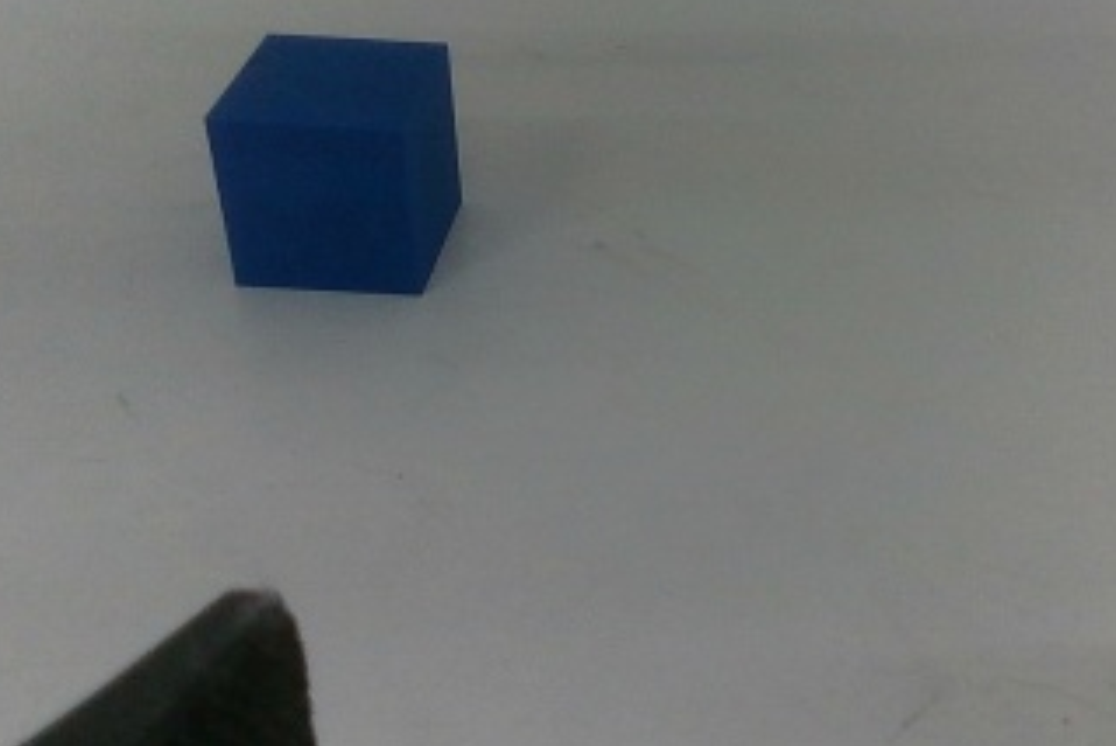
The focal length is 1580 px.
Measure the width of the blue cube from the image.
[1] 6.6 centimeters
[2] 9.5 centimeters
[1] 6.6 centimeters
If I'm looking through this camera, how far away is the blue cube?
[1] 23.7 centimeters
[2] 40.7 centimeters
[2] 40.7 centimeters
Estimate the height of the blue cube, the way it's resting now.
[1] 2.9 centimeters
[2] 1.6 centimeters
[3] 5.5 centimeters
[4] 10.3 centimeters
[3] 5.5 centimeters
